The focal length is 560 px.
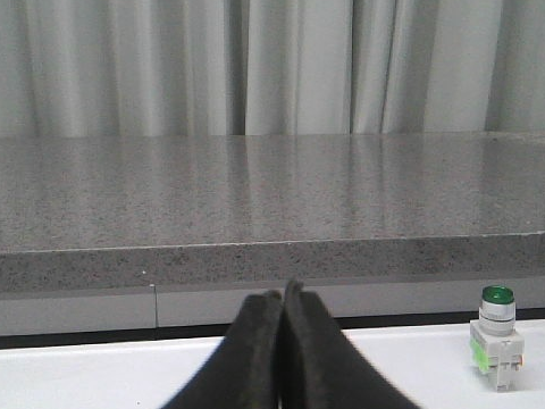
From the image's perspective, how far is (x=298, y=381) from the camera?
0.092 meters

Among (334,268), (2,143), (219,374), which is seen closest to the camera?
(219,374)

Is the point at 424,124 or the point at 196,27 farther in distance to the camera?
the point at 424,124

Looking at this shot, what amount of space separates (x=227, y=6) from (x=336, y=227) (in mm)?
669

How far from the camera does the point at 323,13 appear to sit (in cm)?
107.8

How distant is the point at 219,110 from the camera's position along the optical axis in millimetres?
1127

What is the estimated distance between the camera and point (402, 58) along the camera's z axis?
3.674 feet

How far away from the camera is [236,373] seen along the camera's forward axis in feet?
0.281

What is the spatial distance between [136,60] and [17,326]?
69.6 centimetres

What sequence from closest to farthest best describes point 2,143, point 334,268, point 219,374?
point 219,374 → point 334,268 → point 2,143

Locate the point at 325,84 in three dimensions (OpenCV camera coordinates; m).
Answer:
(0.107, -0.243, 1.124)

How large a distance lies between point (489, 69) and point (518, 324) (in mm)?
738

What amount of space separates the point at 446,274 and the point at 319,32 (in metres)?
0.686

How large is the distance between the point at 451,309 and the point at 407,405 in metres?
0.523

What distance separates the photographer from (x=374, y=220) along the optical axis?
0.582 metres

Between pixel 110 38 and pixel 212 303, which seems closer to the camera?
pixel 212 303

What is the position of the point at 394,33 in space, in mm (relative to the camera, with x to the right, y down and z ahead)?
(244, -341, 1111)

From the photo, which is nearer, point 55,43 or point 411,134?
point 55,43

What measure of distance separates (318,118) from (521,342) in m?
0.763

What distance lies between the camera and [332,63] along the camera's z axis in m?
1.112

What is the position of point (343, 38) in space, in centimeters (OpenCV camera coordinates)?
(14.0, -32.8, 109.6)

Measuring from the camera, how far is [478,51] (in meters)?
1.142

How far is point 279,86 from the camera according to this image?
1148mm
